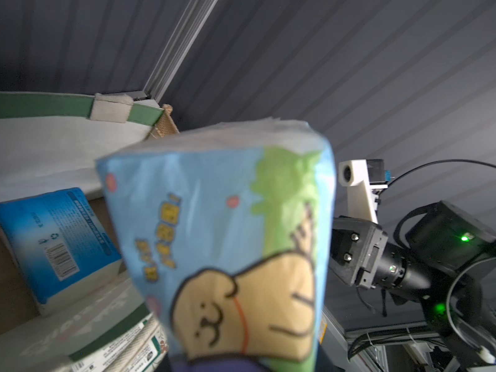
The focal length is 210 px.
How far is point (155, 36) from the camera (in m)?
0.494
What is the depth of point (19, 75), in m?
0.348
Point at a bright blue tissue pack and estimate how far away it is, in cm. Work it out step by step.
Pixel: (67, 257)
Edge pixels: (35, 196), (85, 294)
Size in the image = sqrt((85 - 35)^2 + (294 - 196)^2) = 110 px
True size ≈ 13.9 cm
Distance = focal length * true size / size in the image = 210 * 13.9 / 110 = 26.5 cm
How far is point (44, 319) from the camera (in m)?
0.252
